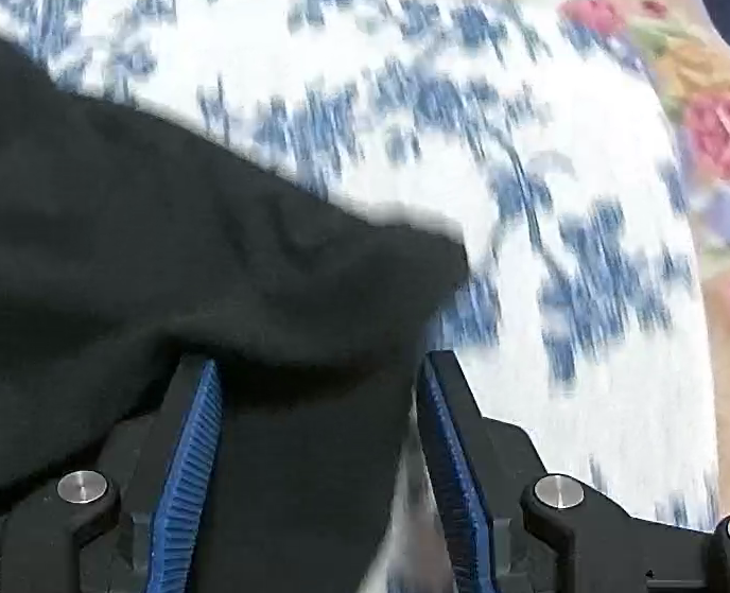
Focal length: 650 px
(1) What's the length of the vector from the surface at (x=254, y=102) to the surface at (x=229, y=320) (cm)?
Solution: 8.3 centimeters
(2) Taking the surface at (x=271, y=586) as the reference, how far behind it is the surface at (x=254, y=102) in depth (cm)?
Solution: About 6.7 centimeters further away.
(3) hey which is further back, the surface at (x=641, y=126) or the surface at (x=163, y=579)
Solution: Looks like the surface at (x=641, y=126).
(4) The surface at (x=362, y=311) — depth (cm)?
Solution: It's roughly 14.1 centimeters from the lens.
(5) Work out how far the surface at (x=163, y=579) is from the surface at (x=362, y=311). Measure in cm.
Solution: 7.8 centimeters
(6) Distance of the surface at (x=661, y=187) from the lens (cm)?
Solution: Close to 18.1 centimeters.
